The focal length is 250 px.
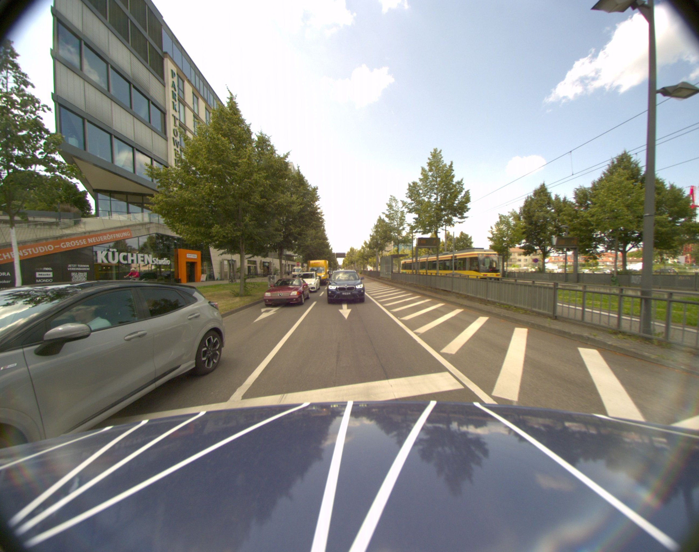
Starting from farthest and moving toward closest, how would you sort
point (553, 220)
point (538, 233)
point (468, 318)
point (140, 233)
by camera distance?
point (538, 233) > point (553, 220) > point (140, 233) > point (468, 318)

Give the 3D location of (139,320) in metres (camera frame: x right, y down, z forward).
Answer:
(-2.47, 0.49, 2.87)

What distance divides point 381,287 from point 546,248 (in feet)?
96.0

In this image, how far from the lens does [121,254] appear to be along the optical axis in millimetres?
21244

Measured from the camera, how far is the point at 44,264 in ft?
52.8

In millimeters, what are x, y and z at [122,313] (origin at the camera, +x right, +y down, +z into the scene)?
(-2544, 384, 2733)

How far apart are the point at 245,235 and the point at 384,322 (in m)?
10.4

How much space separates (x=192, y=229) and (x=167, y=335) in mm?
11551

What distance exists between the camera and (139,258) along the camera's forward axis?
75.1ft

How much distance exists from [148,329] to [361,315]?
6872 millimetres

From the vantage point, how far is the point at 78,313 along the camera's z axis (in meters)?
2.31

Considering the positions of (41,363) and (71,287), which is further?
(71,287)

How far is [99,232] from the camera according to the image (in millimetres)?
19533

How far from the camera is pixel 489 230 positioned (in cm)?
2666

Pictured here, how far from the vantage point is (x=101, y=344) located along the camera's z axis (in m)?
2.36

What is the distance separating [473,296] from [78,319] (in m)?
10.8

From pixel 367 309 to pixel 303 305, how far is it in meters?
3.16

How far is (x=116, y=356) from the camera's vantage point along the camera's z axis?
2387 millimetres

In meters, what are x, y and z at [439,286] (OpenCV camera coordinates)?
(4.89, 0.45, 13.48)

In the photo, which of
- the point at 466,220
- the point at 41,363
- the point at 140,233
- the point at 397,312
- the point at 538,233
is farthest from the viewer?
the point at 538,233

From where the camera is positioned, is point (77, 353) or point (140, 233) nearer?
point (77, 353)

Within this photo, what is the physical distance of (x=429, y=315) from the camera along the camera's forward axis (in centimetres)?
879
